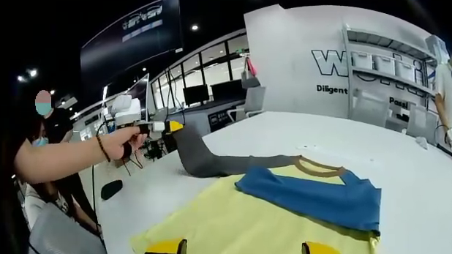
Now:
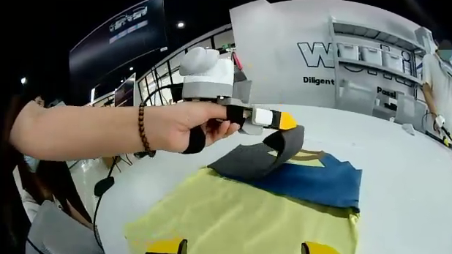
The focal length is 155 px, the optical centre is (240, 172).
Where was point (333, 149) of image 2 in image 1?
[352, 165]
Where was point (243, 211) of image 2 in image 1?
[262, 231]
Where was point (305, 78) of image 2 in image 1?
[318, 87]
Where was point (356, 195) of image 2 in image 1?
[377, 216]
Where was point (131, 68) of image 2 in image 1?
[144, 68]
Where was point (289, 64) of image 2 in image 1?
[303, 72]
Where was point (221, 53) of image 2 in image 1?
[234, 57]
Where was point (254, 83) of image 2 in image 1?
[268, 89]
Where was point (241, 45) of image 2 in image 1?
[255, 51]
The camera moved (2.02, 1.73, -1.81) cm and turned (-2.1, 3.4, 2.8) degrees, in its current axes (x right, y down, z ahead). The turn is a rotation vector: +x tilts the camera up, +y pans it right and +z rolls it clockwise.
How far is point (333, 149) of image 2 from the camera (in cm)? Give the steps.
Match in image 1: (352, 165)
Lens distortion: too large to triangulate
Estimated depth: about 37.4 cm
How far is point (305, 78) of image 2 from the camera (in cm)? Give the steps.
Match in image 1: (318, 87)
Lens distortion: too large to triangulate
Estimated depth: about 204.6 cm
